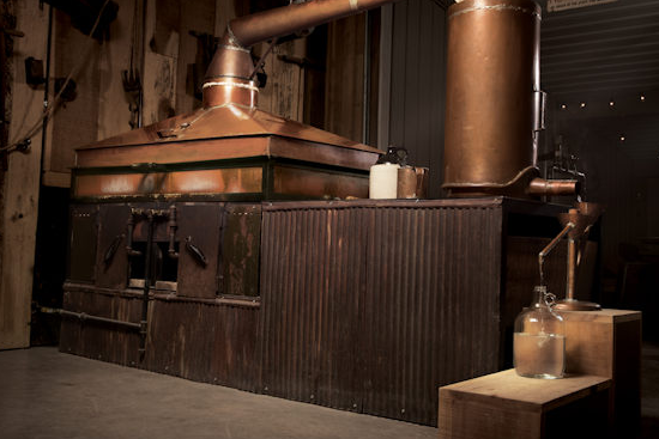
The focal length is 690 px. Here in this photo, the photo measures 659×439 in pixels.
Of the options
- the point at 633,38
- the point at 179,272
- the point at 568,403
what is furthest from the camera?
the point at 633,38

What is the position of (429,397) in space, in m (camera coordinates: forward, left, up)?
(2.95, -0.43, -0.76)

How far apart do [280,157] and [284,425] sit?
1.40m

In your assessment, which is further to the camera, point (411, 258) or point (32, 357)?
point (32, 357)

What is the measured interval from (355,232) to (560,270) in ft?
3.44

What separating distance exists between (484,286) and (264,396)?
1.32 meters

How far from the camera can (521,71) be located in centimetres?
316

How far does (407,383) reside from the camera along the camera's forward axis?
9.92 ft

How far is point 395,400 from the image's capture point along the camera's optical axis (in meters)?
3.04

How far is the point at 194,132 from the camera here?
4.06m

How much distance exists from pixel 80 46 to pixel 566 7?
373 centimetres

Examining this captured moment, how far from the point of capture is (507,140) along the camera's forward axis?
313 centimetres

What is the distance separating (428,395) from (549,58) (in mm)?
9034

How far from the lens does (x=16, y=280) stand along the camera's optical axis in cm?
475

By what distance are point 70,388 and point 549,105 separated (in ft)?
37.3

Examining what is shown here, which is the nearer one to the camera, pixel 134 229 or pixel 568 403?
pixel 568 403

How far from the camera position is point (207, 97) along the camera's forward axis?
4.40m

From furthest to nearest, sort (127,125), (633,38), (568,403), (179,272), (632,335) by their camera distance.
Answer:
(633,38) > (127,125) > (179,272) > (632,335) > (568,403)

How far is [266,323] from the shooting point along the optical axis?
11.7 ft

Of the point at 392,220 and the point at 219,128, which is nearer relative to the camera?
the point at 392,220

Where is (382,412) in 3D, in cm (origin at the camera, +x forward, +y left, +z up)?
(308, -24, -85)

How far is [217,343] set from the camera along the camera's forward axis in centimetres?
375

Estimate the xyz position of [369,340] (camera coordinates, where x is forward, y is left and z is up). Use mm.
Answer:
(3165, -184, -550)
